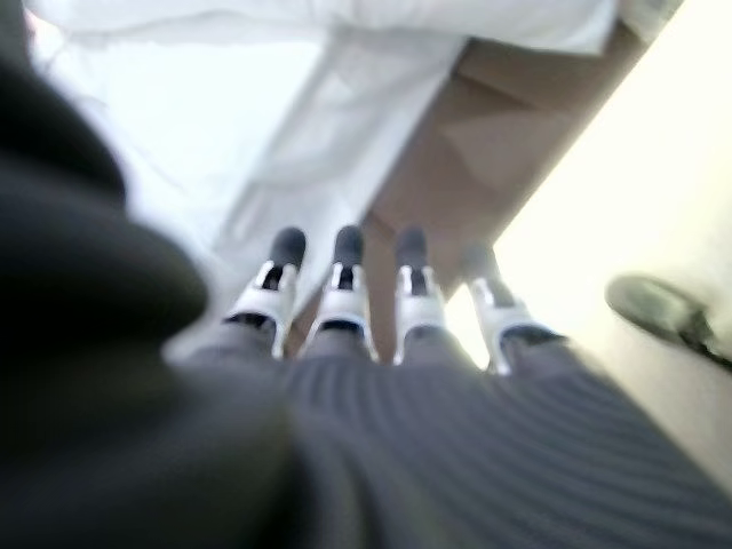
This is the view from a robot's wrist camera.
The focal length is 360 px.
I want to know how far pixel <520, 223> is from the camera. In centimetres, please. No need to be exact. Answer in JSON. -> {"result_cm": 46}
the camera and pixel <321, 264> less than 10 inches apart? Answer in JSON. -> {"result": false}
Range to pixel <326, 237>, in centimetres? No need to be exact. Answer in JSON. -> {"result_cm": 47}
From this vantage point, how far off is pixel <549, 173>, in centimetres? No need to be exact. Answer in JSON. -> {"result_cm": 44}
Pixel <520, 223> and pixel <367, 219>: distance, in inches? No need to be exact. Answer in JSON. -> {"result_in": 8}
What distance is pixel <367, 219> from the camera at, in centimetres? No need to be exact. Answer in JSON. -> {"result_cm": 48}
